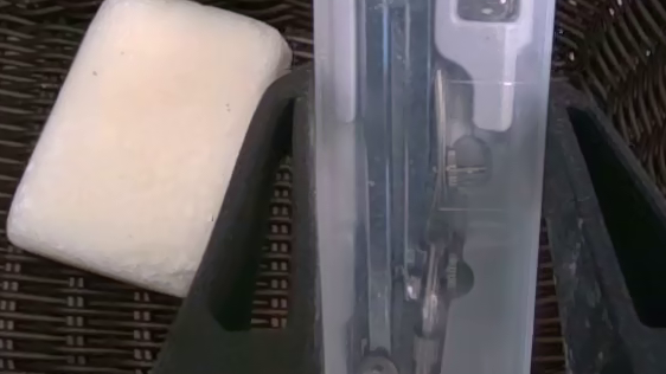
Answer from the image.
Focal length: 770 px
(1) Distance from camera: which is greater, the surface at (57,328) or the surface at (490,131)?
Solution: surface at (57,328)
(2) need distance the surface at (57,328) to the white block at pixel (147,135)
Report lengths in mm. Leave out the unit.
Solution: 69
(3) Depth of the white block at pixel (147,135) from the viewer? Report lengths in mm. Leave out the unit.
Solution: 224
